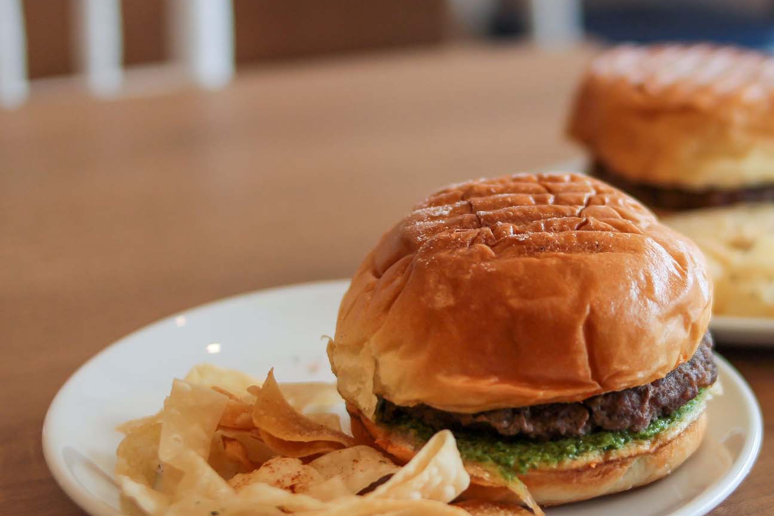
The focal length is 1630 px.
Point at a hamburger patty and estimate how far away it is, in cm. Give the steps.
Pixel: (583, 412)
Endpoints: (381, 418), (714, 379)
Apparent size = √((714 - 381)² + (418 - 379)²) = 335 px
Actual size ≈ 10.1 cm
Depth = focal length × actual size / apparent size = 1630 × 10.1 / 335 = 49.1 cm
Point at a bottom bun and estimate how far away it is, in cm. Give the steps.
Pixel: (574, 473)
Endpoints: (354, 428), (699, 444)
Apparent size = √((699 - 354)² + (444 - 428)²) = 345 px
Actual size ≈ 10.4 cm
Depth = focal length × actual size / apparent size = 1630 × 10.4 / 345 = 49.1 cm
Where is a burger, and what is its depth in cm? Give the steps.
Pixel: (533, 337)
Endpoints: (340, 308), (712, 363)
Apparent size = √((712 - 340)² + (363 - 308)²) = 376 px
Actual size ≈ 11.2 cm
Depth = focal length × actual size / apparent size = 1630 × 11.2 / 376 = 48.6 cm
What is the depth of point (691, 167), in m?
0.711
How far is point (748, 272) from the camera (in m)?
0.627
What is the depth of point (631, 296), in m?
0.481
